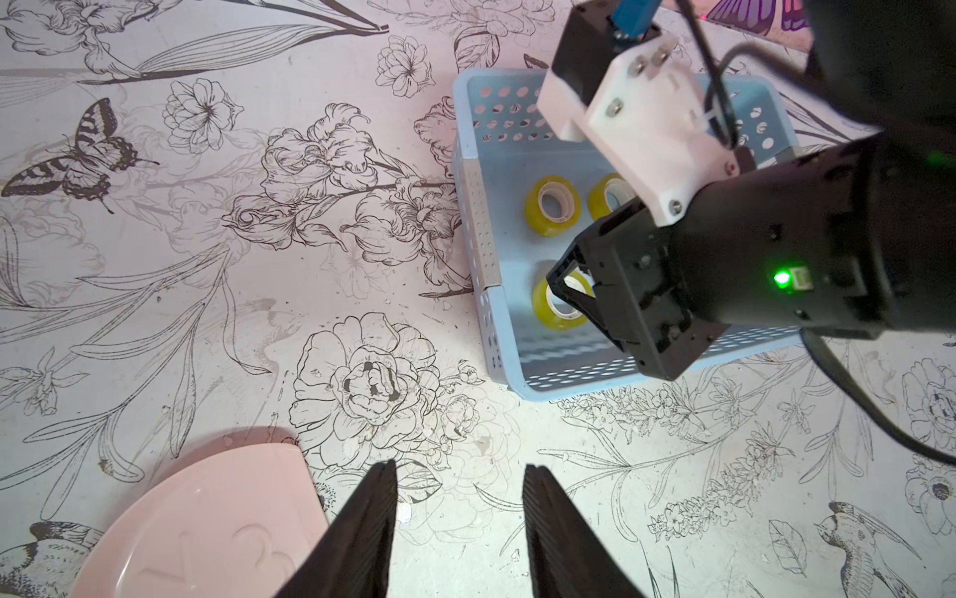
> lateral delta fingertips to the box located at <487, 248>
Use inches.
right by 0.6
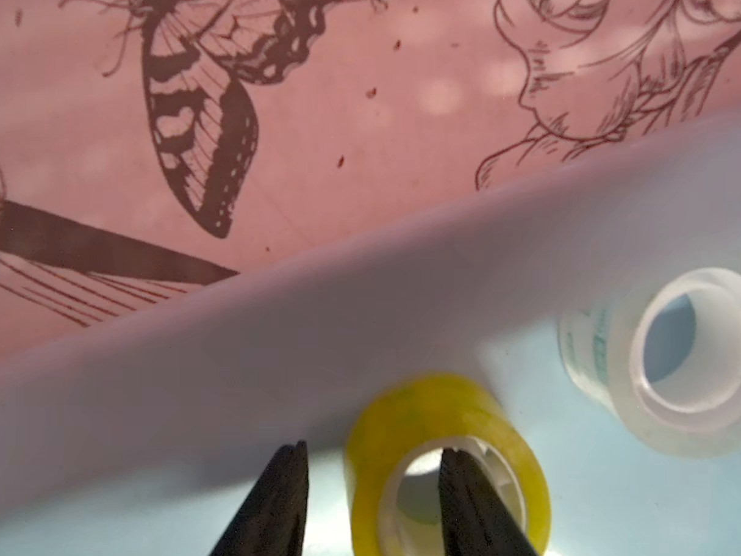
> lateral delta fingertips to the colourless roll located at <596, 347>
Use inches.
right by 1.9
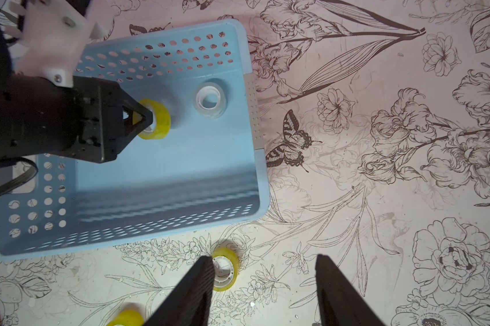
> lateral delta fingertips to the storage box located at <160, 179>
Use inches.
left by 6.1
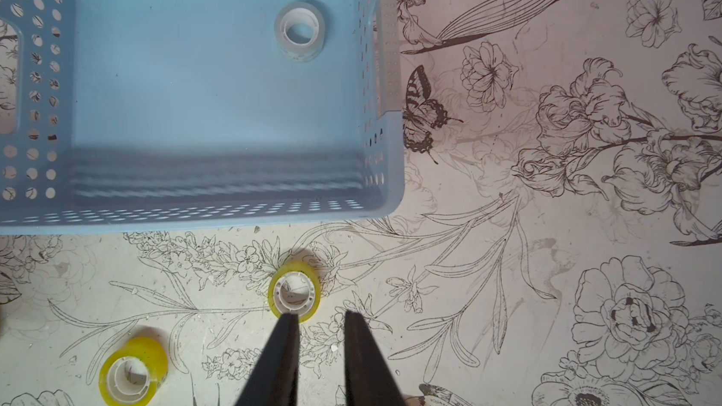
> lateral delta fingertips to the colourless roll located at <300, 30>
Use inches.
left by 0.9
